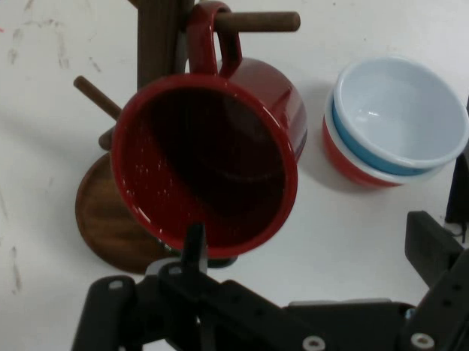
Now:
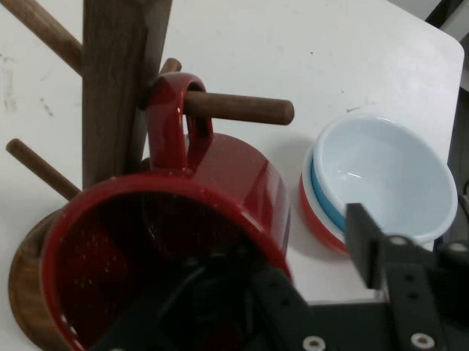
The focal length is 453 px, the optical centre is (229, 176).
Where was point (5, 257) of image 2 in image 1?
[70, 190]
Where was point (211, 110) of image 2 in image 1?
[236, 26]
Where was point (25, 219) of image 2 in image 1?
[85, 159]
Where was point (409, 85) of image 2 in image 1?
[431, 31]
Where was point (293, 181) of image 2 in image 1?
[317, 122]
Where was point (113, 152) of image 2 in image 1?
[161, 72]
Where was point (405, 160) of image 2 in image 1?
[422, 96]
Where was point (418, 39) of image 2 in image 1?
out of view
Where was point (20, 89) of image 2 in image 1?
[71, 50]
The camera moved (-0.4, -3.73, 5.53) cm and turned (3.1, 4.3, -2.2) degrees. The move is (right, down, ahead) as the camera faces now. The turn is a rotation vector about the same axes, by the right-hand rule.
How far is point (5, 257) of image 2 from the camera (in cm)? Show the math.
In image 1: (70, 190)
Lens distortion: small
Corrected for the turn = (70, 190) rotated by (-3.1, -4.3, 2.2) degrees = (29, 208)
Disparity in y = 208 - 257 = -49 px
Pixels from centre = 208 - 176 = 32 px
Depth = (focal length * move down - pixels from centre * move ahead) / disparity = (453 * (-3.73) - 32 * 5.53) / (-49) = (-1689.69 - 176.96) / (-49) = -1866.65 / (-49) = 38.1 cm
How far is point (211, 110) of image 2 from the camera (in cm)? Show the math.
In image 1: (236, 26)
Lens distortion: small
Corrected for the turn = (236, 26) rotated by (-3.1, -4.3, 2.2) degrees = (207, 52)
Disparity in y = 52 - 110 = -58 px
Pixels from centre = 52 - 176 = -124 px
Depth = (focal length * move down - pixels from centre * move ahead) / disparity = (453 * (-3.73) - (-124) * 5.53) / (-58) = (-1689.69 - (-685.72)) / (-58) = -1003.97 / (-58) = 17.3 cm
